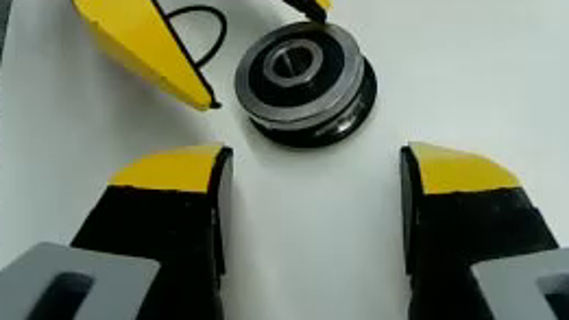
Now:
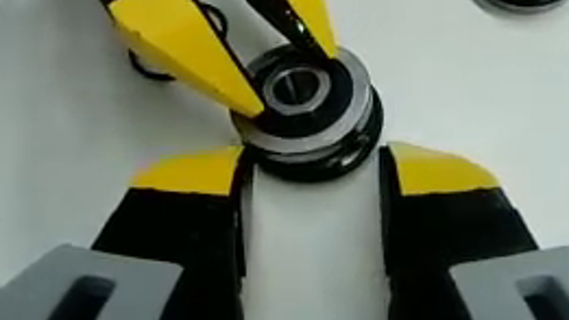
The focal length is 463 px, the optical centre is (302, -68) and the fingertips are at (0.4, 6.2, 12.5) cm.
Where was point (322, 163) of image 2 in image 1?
[318, 129]
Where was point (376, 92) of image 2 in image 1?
[367, 60]
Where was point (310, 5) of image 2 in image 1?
out of view
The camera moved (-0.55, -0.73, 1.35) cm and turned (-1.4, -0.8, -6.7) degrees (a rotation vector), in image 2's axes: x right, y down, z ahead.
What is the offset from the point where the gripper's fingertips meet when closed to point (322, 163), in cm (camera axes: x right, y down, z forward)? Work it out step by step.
In image 1: (318, 129)
Lens distortion: too large to triangulate
Depth by eye ≈ 11.3 cm
Right of the camera ≈ 0.5 cm
Down from the camera ≈ 6.2 cm
Offset = (right, down, depth) − fingertips = (0.5, 6.2, 11.3) − (0.4, 6.2, 12.5) = (0.1, 0.0, -1.2) cm
Would the fingertips close on that exact spot? yes
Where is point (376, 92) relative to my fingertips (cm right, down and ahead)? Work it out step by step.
In image 1: (367, 60)
Lens distortion: too large to triangulate
Depth by eye ≈ 13.1 cm
Right of the camera ≈ 2.2 cm
Down from the camera ≈ 4.8 cm
Offset = (right, down, depth) − fingertips = (2.2, 4.8, 13.1) − (0.4, 6.2, 12.5) = (1.8, -1.4, 0.6) cm
Would the fingertips close on that exact spot? maybe
